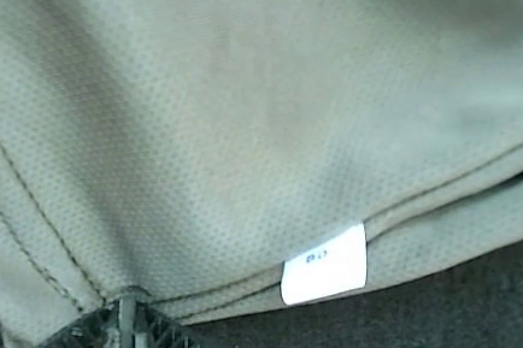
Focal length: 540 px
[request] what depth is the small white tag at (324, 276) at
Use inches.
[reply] ~6.1 inches
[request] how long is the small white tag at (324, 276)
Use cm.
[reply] ~2.5 centimeters
